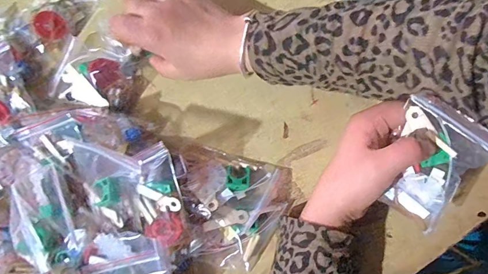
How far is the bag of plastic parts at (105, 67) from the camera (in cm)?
39.9
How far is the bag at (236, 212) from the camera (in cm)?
36.3
